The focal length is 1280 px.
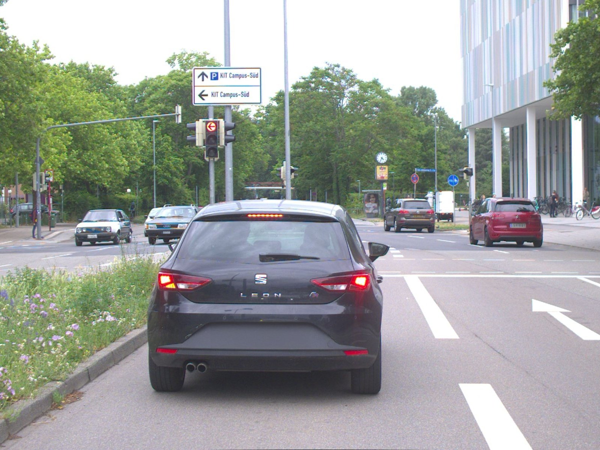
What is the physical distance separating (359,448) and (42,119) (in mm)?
58521

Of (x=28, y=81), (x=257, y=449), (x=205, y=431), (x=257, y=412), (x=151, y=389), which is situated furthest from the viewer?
(x=28, y=81)

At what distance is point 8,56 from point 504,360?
170 ft

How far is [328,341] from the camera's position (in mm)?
8607

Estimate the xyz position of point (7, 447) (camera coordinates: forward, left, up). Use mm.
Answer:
(7588, 1725, -1300)

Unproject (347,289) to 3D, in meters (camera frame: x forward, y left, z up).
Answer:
(8.65, -0.32, -0.43)

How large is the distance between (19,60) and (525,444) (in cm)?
5500

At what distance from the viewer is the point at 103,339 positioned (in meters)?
11.3

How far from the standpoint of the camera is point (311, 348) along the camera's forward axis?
28.4ft

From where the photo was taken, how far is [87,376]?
968 centimetres

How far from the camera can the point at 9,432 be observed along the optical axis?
763 cm

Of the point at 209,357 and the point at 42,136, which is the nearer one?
the point at 209,357

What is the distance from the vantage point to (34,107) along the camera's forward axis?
2516 inches

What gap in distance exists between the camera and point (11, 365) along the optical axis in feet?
31.0

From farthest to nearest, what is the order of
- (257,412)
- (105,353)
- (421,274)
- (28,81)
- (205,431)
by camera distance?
(28,81) > (421,274) > (105,353) > (257,412) > (205,431)

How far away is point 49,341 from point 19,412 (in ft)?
8.07

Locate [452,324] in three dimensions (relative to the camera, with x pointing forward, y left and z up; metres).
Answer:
(14.92, -1.77, -1.15)

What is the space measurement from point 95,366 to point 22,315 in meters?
3.79

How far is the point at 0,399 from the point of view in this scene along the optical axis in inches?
318

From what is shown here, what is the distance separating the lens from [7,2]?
63.7 meters

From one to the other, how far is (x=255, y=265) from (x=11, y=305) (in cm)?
580

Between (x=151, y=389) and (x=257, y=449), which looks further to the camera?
(x=151, y=389)
